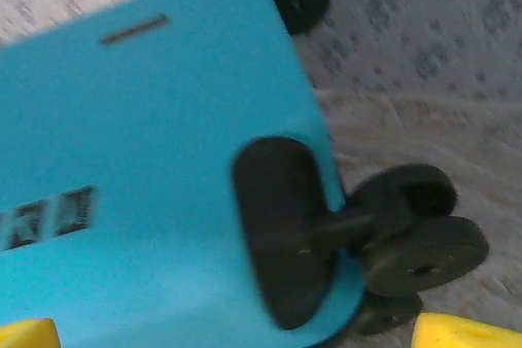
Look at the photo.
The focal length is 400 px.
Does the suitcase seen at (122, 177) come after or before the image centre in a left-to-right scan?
before
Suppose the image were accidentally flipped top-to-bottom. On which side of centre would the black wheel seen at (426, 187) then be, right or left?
right
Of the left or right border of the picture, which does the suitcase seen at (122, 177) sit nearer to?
left
